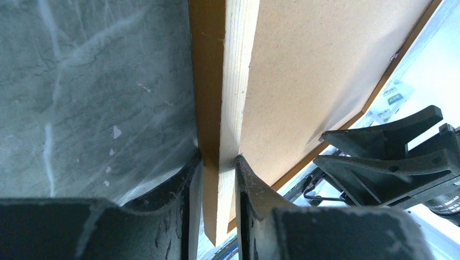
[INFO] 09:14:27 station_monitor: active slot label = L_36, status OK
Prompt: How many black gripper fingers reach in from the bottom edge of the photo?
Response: Two

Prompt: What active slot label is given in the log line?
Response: L_36

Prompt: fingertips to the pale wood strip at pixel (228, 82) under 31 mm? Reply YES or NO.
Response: NO.

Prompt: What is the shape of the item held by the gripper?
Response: A long, straight rectangular bar

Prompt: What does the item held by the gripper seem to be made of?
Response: It seems to be made of wood.

